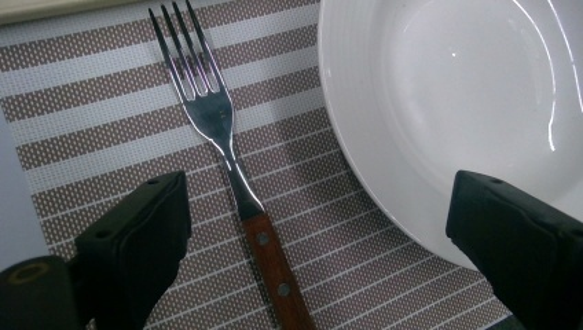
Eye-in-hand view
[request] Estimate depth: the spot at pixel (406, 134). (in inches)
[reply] roughly 6.7 inches
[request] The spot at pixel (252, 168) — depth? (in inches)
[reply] roughly 6.2 inches
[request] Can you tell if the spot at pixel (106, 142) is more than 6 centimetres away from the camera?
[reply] yes
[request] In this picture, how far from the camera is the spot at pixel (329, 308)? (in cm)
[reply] roughly 16.1 centimetres
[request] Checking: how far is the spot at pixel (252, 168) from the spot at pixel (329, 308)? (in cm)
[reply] roughly 8.6 centimetres
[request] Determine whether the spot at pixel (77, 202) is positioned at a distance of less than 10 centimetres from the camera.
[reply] no
